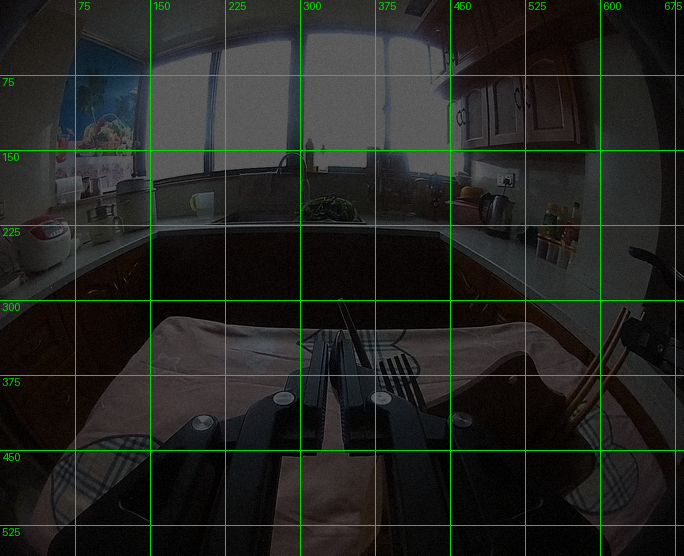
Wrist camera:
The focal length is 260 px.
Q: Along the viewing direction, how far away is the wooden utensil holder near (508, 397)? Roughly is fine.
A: The depth is 0.12 m.
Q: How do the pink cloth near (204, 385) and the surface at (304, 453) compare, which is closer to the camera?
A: It's the surface at (304, 453).
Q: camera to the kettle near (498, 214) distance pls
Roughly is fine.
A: The camera is 1.14 m from the kettle near (498, 214).
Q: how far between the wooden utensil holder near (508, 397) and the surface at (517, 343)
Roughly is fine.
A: Estimated: 0.39 m.
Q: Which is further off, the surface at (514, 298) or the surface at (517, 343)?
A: the surface at (514, 298)
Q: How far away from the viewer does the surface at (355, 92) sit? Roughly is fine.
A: Roughly 1.58 m.
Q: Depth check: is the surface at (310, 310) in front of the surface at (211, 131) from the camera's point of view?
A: Yes.
